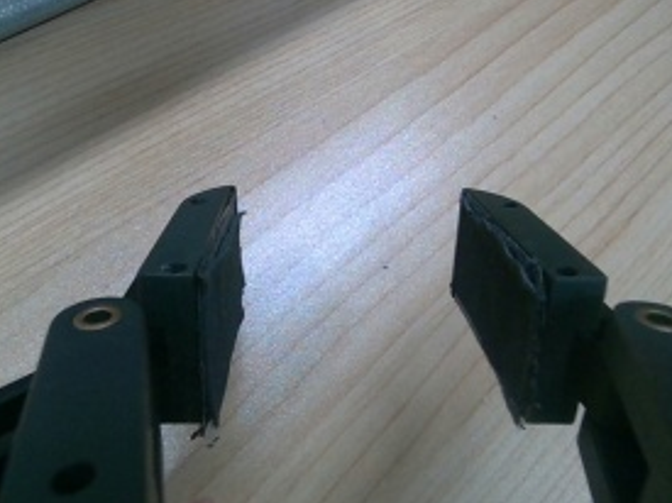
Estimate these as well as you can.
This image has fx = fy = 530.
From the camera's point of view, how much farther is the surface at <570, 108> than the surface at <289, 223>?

34 millimetres farther.

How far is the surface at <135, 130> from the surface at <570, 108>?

Somewhere around 132 millimetres.

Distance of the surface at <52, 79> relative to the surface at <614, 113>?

Straight line: 170 millimetres.

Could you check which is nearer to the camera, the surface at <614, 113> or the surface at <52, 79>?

The surface at <52, 79>.

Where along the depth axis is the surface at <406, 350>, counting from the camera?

Its depth is about 128 millimetres.

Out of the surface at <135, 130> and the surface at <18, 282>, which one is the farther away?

It's the surface at <135, 130>.

